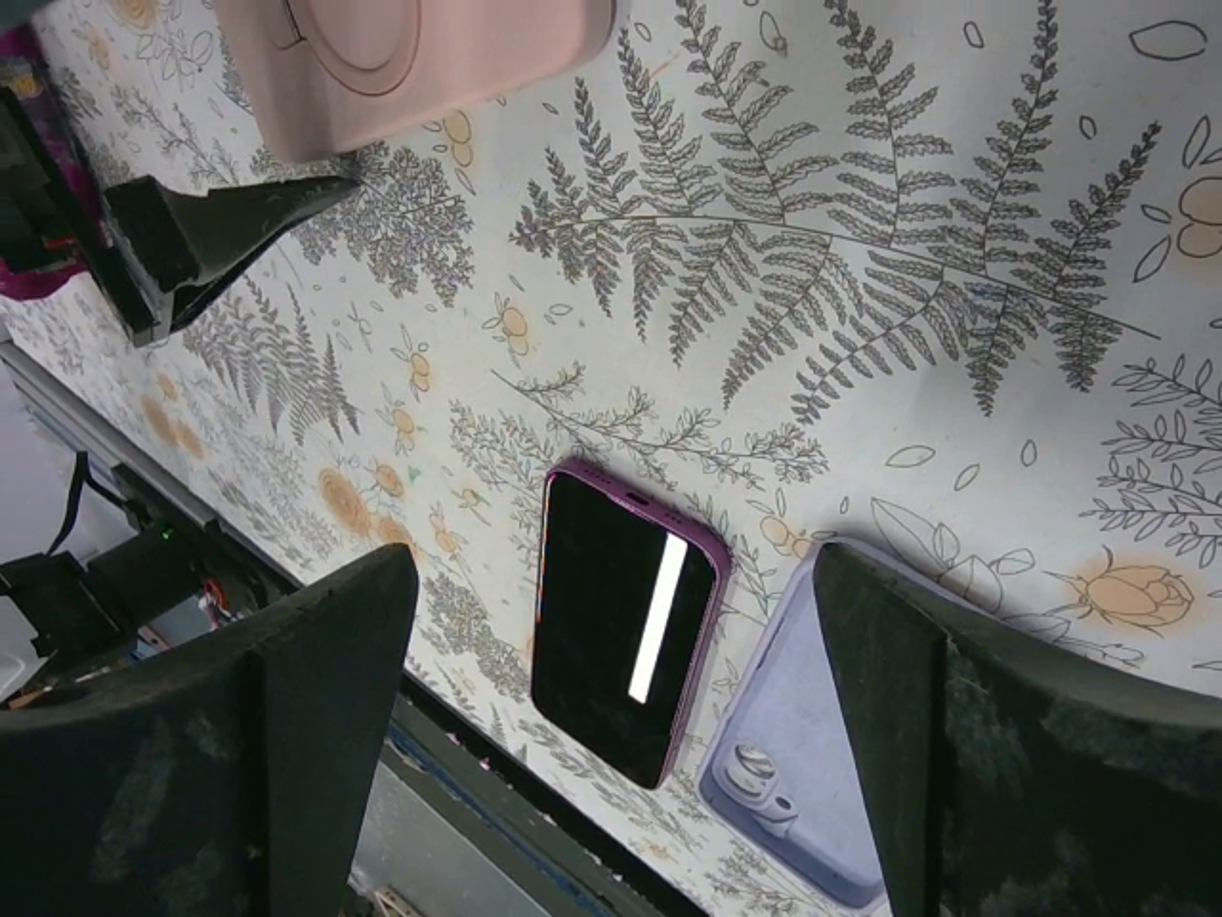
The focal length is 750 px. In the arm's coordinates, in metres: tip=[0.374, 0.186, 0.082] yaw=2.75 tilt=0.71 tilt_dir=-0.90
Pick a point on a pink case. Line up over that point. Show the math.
Pink case: at (690, 530)
Going straight down, the gripper lands at: (777, 423)
Gap right in the picture: about -0.024 m
Gap up in the picture: about -0.044 m
Picture right, in the arm's axes = (cos(yaw), sin(yaw)) = (cos(2.75), sin(2.75)) = (-0.924, 0.382)
Picture up, in the arm's axes = (-sin(yaw), cos(yaw)) = (-0.382, -0.924)
Move = gap right * picture right + gap up * picture up = -0.024 * (-0.924, 0.382) + (-0.044) * (-0.382, -0.924) = (0.039, 0.031) m
New position = tip + move = (0.374, 0.186) + (0.039, 0.031) = (0.413, 0.217) m
Distance to move = sqrt(0.039^2 + 0.031^2) = 0.050 m
Lined up before moving (within 0.02 m)? 0.050 >= 0.02, so no
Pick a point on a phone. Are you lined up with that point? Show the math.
Phone: at (634, 574)
Going straight down, the gripper lands at: (777, 423)
Gap right in the picture: about -0.043 m
Gap up in the picture: about -0.070 m
Picture right, in the arm's axes = (cos(yaw), sin(yaw)) = (cos(2.75), sin(2.75)) = (-0.924, 0.382)
Picture up, in the arm's axes = (-sin(yaw), cos(yaw)) = (-0.382, -0.924)
Move = gap right * picture right + gap up * picture up = -0.043 * (-0.924, 0.382) + (-0.070) * (-0.382, -0.924) = (0.066, 0.048) m
New position = tip + move = (0.374, 0.186) + (0.066, 0.048) = (0.440, 0.234) m
Distance to move = sqrt(0.066^2 + 0.048^2) = 0.082 m
Lined up (within 0.02 m)? 0.082 >= 0.02, so no
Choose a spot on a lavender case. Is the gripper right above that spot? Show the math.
Lavender case: at (778, 774)
Going straight down, the gripper lands at: (777, 423)
Gap right in the picture: about 0.014 m
Gap up in the picture: about -0.141 m
Picture right, in the arm's axes = (cos(yaw), sin(yaw)) = (cos(2.75), sin(2.75)) = (-0.924, 0.382)
Picture up, in the arm's axes = (-sin(yaw), cos(yaw)) = (-0.382, -0.924)
Move = gap right * picture right + gap up * picture up = 0.014 * (-0.924, 0.382) + (-0.141) * (-0.382, -0.924) = (0.041, 0.136) m
New position = tip + move = (0.374, 0.186) + (0.041, 0.136) = (0.415, 0.322) m
Distance to move = sqrt(0.041^2 + 0.136^2) = 0.142 m
Lined up (within 0.02 m)? 0.142 >= 0.02, so no
